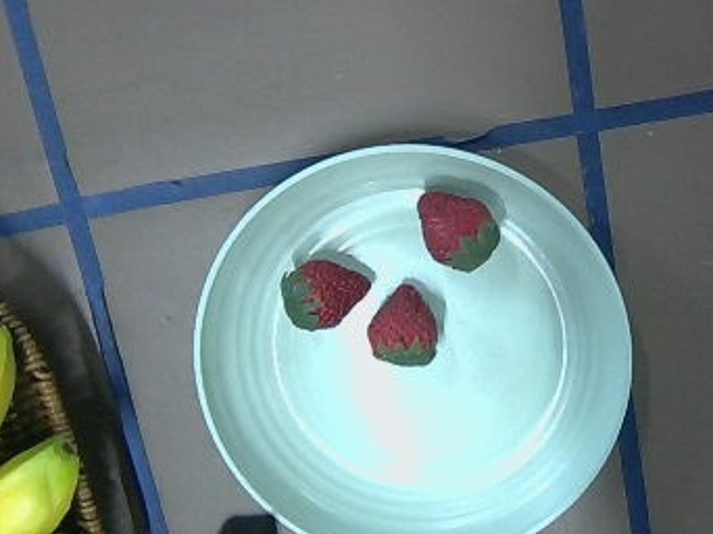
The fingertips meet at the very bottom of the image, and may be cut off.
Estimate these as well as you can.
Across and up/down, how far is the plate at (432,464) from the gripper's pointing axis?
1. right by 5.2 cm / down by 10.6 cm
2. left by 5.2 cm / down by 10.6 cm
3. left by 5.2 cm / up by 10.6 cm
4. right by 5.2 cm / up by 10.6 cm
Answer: 2.
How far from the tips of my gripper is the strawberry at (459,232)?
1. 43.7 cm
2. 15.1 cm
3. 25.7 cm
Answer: 3.
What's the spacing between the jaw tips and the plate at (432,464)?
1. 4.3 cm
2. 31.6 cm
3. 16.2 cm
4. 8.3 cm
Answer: 2.
